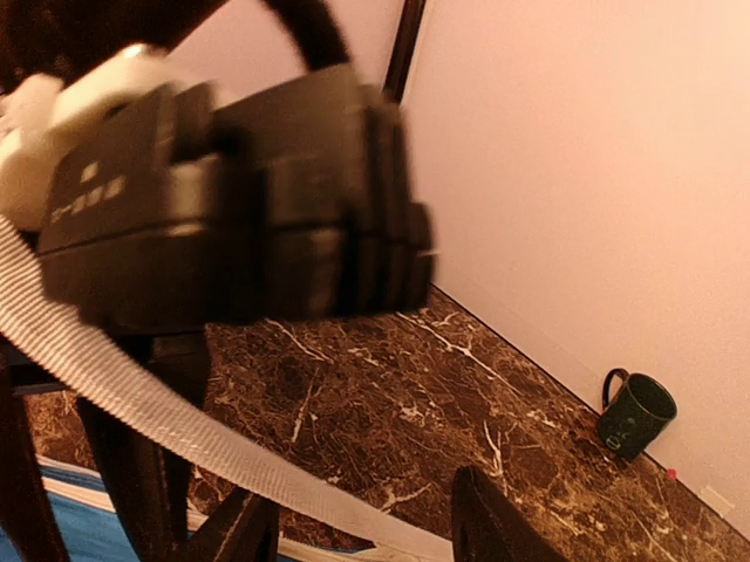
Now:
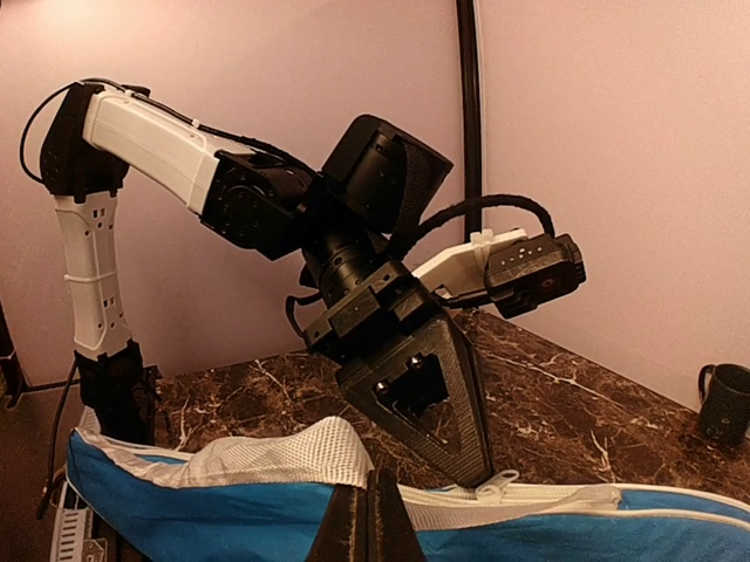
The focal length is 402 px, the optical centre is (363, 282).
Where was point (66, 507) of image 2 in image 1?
out of view
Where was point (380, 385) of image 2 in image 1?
moved
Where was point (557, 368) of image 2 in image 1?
[451, 331]
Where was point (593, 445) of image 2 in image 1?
[485, 441]
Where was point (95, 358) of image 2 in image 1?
moved
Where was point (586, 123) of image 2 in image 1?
[548, 67]
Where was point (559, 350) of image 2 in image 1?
[455, 308]
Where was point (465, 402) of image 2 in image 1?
moved
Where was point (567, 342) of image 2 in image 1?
[466, 300]
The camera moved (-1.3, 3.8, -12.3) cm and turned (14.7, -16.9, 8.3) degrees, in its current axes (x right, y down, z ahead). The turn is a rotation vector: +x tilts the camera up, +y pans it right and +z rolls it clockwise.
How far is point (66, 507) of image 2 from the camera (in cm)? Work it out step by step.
Same point in image 1: out of view, so can't triangulate
Depth ≈ 32.7 cm
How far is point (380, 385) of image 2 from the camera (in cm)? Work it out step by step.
Same point in image 1: it moved, so can't triangulate
Depth ≈ 19.2 cm
